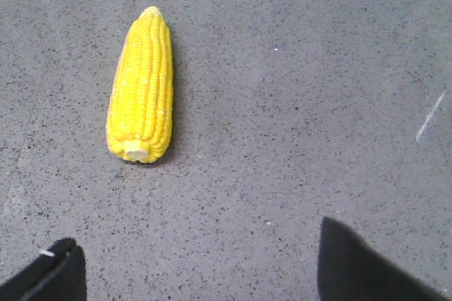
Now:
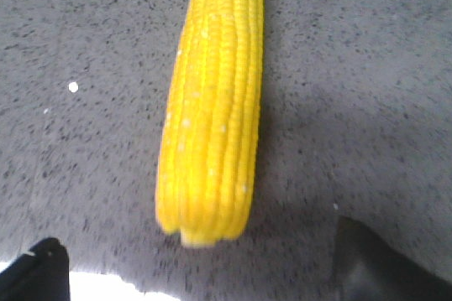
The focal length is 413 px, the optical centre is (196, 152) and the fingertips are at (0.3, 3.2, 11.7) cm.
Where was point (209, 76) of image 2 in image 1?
[136, 60]
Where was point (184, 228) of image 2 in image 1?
[125, 137]
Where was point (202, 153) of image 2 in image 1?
[134, 94]
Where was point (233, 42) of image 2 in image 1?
[151, 46]
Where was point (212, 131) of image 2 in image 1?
[139, 83]
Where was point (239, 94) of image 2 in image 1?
[156, 68]
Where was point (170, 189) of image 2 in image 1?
[114, 115]
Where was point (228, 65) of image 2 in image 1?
[148, 55]
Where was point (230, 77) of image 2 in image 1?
[149, 60]
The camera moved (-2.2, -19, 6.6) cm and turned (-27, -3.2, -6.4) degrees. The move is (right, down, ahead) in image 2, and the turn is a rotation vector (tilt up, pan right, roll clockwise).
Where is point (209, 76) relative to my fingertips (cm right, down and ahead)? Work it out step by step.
Match in image 1: (136, 60)
Lens distortion: small
Without the rotation = (136, 60) rotated by (27, 3.2, 6.4) degrees = (173, -194)
Disparity in y = -194 - 76 = -270 px
Pixels from centre = -194 - 152 = -346 px
Depth = (focal length * move down - pixels from centre * move ahead) / disparity = (413 * (-19) - (-346) * 6.6) / (-270) = (-7847 - (-2283.6)) / (-270) = -5563.4 / (-270) = 20.6 cm
Right of the camera = (x - centre x) * depth / focal length = (209 - 196) * 20.6 / 413 = 0.6 cm
Down from the camera = (y - centre y) * depth / focal length = (76 - 152) * 20.6 / 413 = -3.8 cm
From the fingertips = (right, down, depth) - fingertips = (0.6, -3.8, 20.6) - (0.3, 3.2, 11.7) = (0.3, -7.0, 8.9) cm
Would closing now pinch that exact spot? no
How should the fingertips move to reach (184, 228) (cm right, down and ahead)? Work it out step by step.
Match in image 1: (125, 137)
Lens distortion: small
Without the rotation = (125, 137) rotated by (27, 3.2, 6.4) degrees = (155, -84)
Disparity in y = -84 - 228 = -312 px
Pixels from centre = -84 - 152 = -236 px
Depth = (focal length * move down - pixels from centre * move ahead) / disparity = (413 * (-19) - (-236) * 6.6) / (-312) = (-7847 - (-1557.6)) / (-312) = -6289.4 / (-312) = 20.2 cm
Right of the camera = (x - centre x) * depth / focal length = (184 - 196) * 20.2 / 413 = -0.6 cm
Down from the camera = (y - centre y) * depth / focal length = (228 - 152) * 20.2 / 413 = 3.7 cm
From the fingertips = (right, down, depth) - fingertips = (-0.6, 3.7, 20.2) - (0.3, 3.2, 11.7) = (-0.9, 0.5, 8.5) cm
Would closing now pinch that exact spot? no
